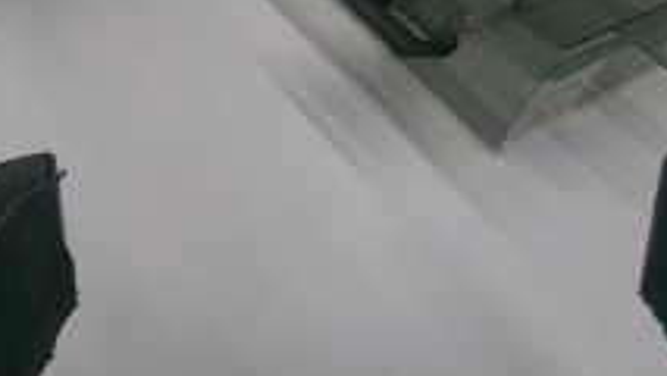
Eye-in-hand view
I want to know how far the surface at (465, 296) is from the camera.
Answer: Approximately 176 millimeters.
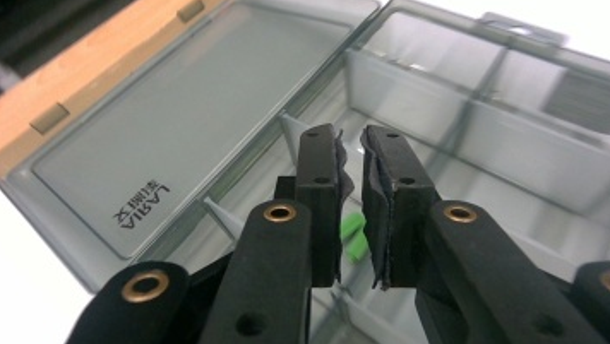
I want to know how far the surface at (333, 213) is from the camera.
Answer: Approximately 81 millimeters.
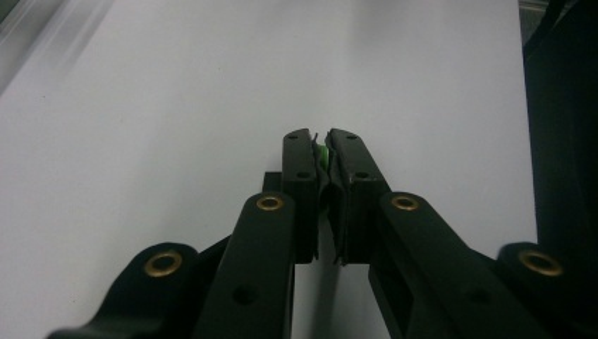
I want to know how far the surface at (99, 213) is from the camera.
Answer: Approximately 108 millimeters.
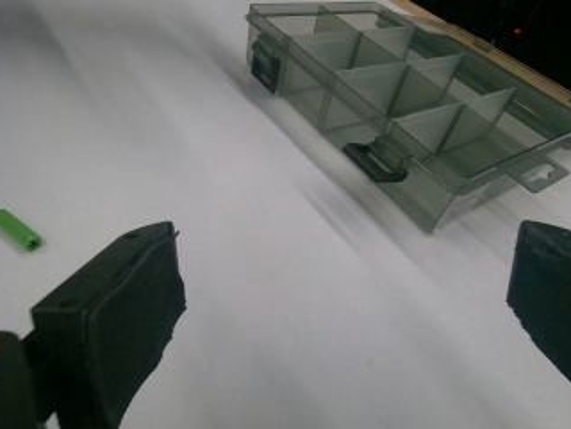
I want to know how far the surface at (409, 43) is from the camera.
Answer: Approximately 314 millimeters.
